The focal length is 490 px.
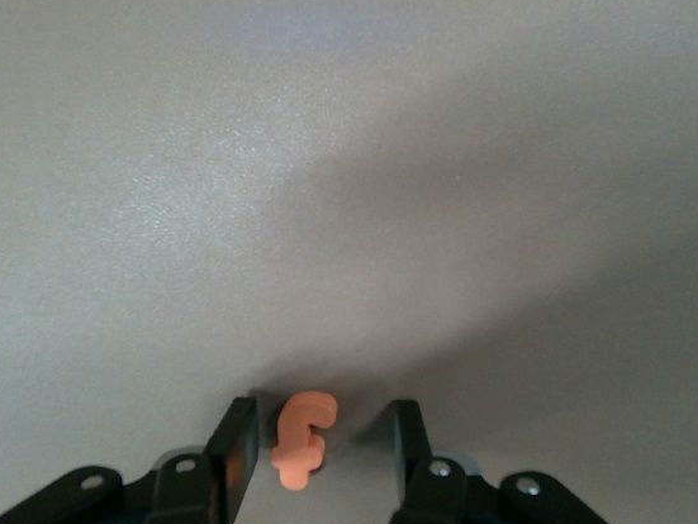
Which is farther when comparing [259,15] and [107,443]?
[107,443]

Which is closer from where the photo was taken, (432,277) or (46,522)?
(46,522)

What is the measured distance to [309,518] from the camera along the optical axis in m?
0.167

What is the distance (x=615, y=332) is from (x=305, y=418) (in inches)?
3.81

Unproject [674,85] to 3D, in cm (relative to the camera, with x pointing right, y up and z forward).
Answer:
(9.0, 4.9, 13.1)

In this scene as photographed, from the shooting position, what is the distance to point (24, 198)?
15.9 centimetres

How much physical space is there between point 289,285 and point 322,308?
0.49 inches

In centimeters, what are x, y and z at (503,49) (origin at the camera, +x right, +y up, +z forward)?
(4.3, 5.9, 13.4)

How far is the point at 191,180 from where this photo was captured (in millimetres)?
151

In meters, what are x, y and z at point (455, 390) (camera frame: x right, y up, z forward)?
(0.033, -0.040, 0.153)

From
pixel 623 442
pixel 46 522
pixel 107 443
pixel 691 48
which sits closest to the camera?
pixel 46 522

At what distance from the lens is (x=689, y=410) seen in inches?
5.76

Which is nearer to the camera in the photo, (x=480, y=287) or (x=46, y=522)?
(x=46, y=522)

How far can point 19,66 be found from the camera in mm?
151

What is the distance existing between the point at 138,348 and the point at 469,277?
10.9 cm

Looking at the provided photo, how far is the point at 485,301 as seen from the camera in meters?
0.147

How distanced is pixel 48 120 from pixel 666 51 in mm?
183

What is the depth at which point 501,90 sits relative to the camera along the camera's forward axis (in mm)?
136

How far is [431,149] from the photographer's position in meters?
0.141

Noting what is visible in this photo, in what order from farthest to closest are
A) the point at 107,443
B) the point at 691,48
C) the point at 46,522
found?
the point at 107,443 > the point at 691,48 > the point at 46,522

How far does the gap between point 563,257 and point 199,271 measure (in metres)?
0.111

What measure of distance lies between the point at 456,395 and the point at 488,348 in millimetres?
18

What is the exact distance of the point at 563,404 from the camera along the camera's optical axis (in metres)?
0.150
